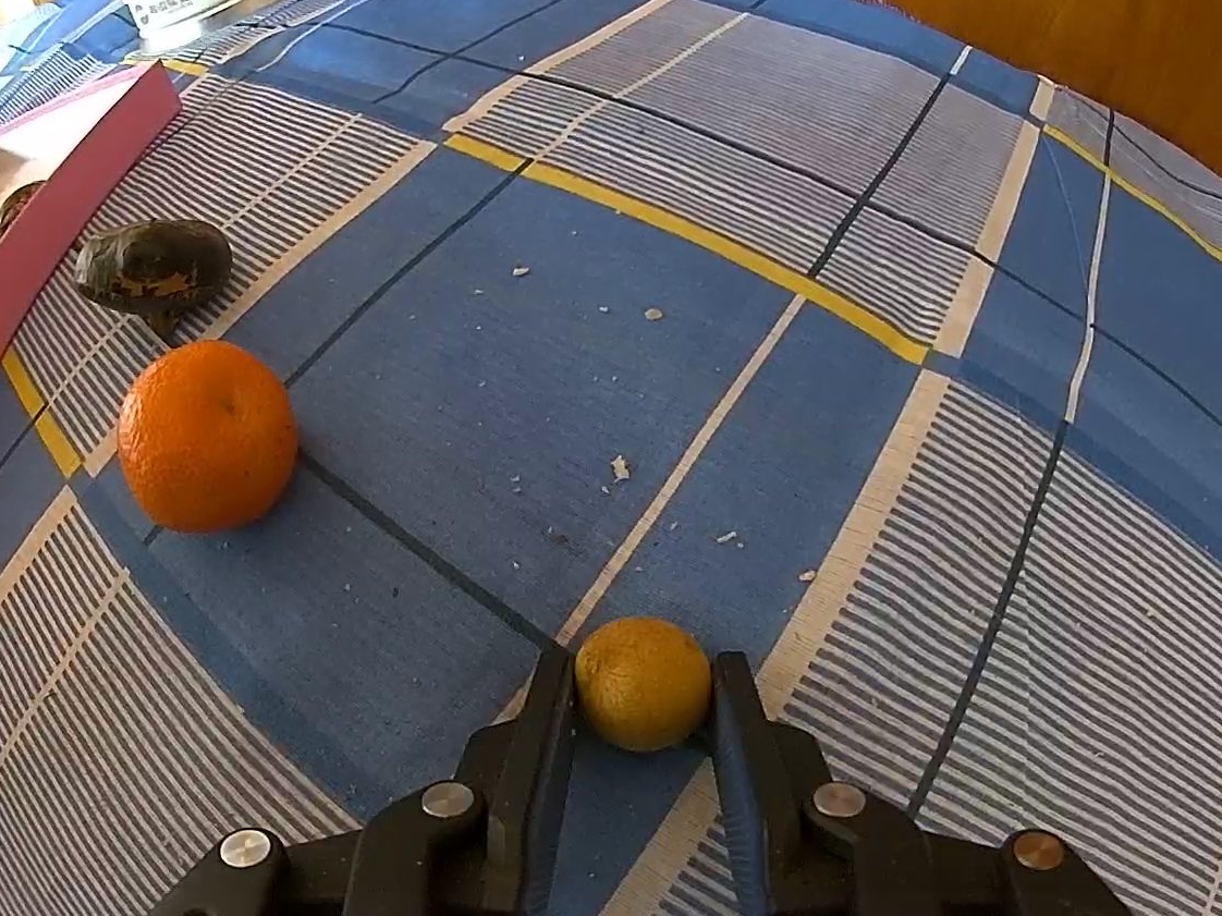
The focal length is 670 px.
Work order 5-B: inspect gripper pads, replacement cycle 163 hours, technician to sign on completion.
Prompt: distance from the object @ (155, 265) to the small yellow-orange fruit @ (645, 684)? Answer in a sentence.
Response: The actual distance between the object @ (155, 265) and the small yellow-orange fruit @ (645, 684) is close to 15.8 cm.

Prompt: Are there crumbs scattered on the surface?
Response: Yes, there are small pale crumbs scattered on it.

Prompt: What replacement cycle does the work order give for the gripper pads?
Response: 163 hours

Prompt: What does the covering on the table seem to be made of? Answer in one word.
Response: Fabric

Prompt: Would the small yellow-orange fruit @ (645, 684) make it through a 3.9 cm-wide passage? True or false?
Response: True.

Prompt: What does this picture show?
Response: A black gripper holds a small yellowish round fruit over a blue checked tablecloth, with a larger orange fruit, a dark brownish object and a pink-edged box to the left.

